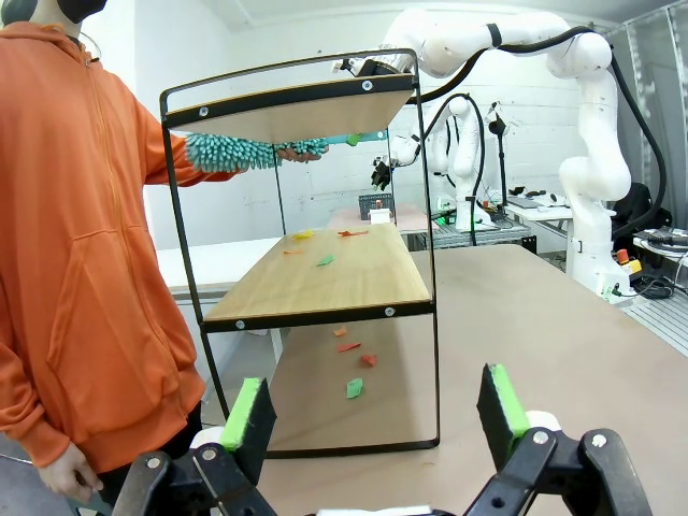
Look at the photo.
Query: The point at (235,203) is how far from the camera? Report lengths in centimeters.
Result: 316.4 centimeters
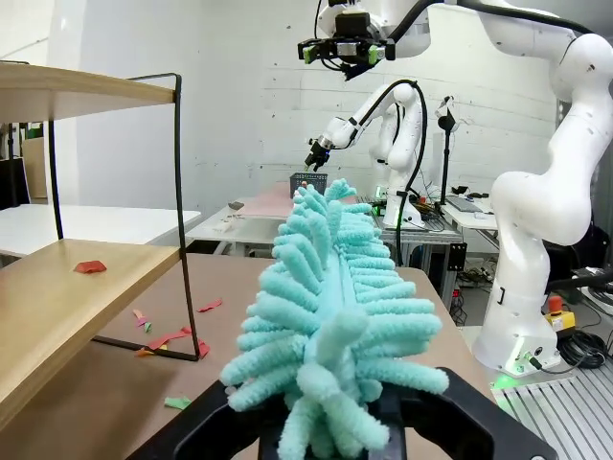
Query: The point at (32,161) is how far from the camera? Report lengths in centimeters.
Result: 154.7 centimeters
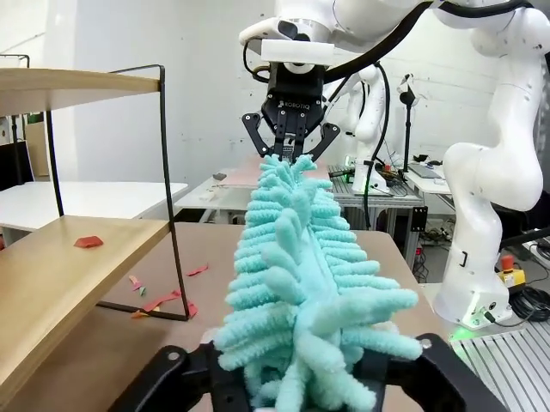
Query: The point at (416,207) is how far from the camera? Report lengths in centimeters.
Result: 160.1 centimeters
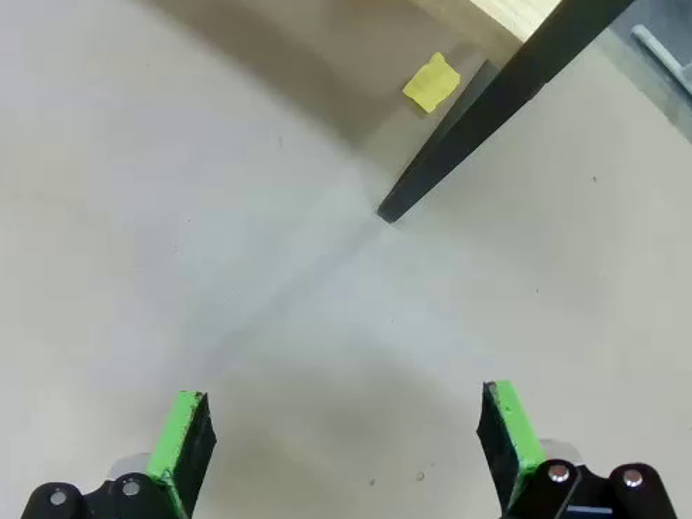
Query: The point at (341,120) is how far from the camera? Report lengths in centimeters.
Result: 27.3 centimeters
